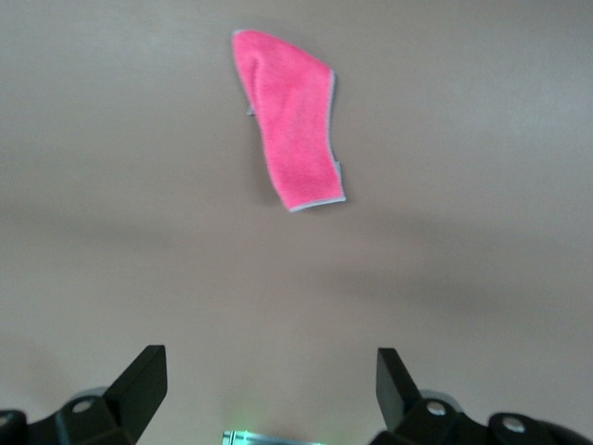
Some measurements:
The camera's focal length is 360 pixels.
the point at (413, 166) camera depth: 48.7 cm
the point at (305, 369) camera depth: 58.3 cm
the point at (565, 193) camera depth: 49.4 cm
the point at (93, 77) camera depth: 45.9 cm
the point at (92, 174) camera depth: 49.5 cm
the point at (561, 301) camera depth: 54.3 cm
